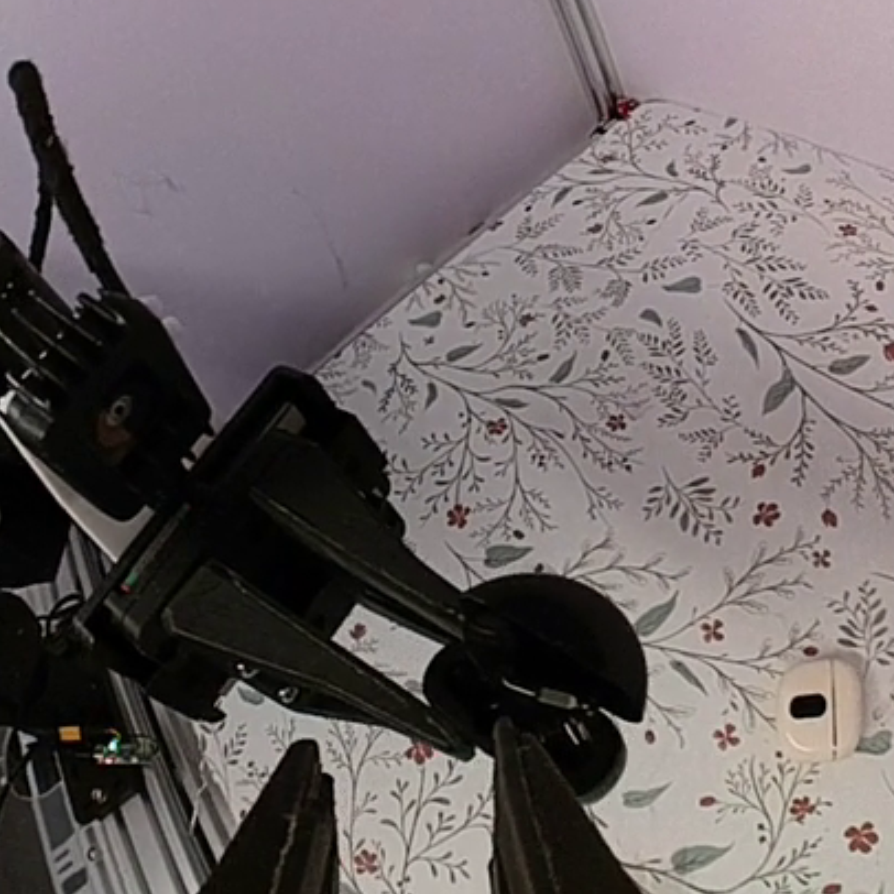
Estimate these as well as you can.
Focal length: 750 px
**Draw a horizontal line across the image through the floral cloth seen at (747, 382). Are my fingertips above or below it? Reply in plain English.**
The fingertips appear below the floral cloth seen at (747, 382) in the image.

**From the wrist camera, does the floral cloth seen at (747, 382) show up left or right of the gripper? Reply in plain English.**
Aligning the TCP with the floral cloth requires a shift to the right.

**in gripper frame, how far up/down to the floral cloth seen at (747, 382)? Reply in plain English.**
The up/down move of the end effector in its own frame that lines it up with the floral cloth seen at (747, 382) is 113 mm down.

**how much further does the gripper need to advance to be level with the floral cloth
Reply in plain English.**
The floral cloth lies ahead of the gripper tips, along the gripper axis, by 365 mm.

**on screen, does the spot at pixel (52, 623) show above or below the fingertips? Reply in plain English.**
In the picture, the spot at pixel (52, 623) is above the fingertips.

